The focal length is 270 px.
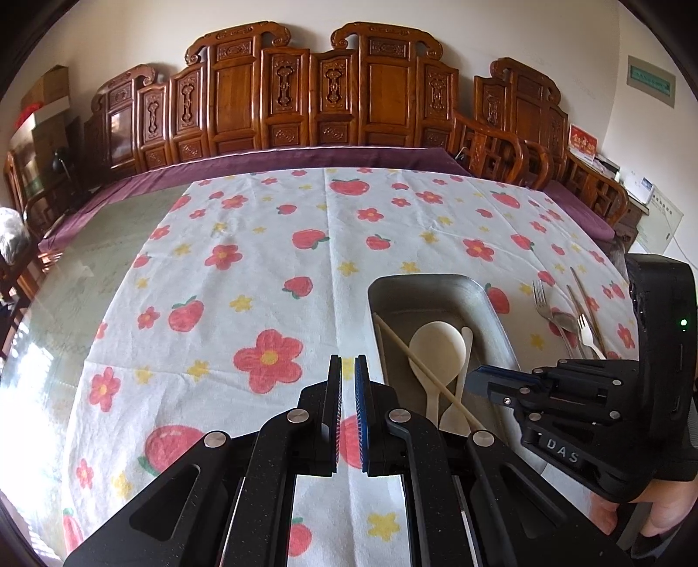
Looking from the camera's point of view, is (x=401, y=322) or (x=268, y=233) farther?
(x=268, y=233)

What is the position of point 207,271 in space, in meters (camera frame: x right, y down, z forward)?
(-0.190, -0.034, 0.327)

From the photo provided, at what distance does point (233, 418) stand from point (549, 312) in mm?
407

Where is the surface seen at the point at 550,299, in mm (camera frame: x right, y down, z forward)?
(304, 4, 320)

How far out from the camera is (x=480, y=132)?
0.817 meters

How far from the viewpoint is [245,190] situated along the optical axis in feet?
1.611

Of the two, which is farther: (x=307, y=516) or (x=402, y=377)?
(x=402, y=377)

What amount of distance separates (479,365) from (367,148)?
1051 millimetres

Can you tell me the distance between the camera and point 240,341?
0.851 feet

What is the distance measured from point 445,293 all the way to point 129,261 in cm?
48.3

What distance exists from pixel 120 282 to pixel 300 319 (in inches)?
12.24

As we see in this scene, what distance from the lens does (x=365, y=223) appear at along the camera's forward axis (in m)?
0.414

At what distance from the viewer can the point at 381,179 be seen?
544mm

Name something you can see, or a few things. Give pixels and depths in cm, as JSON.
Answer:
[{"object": "cloth", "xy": [261, 271], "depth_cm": 33.0}]

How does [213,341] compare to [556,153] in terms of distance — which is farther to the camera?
[556,153]

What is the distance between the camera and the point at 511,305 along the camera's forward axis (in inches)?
12.09

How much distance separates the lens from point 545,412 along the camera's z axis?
4.43 inches

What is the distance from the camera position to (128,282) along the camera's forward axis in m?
0.308
